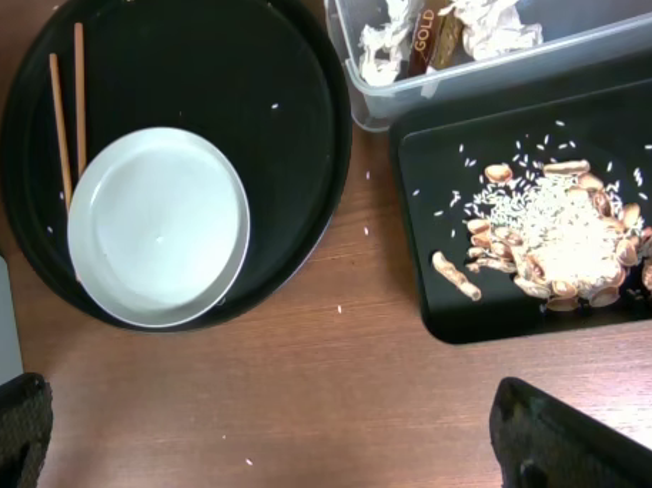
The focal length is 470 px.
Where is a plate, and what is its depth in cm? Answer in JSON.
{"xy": [159, 224], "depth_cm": 45.1}
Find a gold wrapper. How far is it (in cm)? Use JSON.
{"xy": [431, 34], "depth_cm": 37.5}
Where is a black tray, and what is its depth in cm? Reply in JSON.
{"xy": [442, 303], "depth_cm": 39.2}
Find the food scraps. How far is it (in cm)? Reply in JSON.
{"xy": [558, 231], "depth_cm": 37.1}
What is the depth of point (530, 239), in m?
0.376
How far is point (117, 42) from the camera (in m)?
0.478
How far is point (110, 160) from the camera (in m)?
0.446
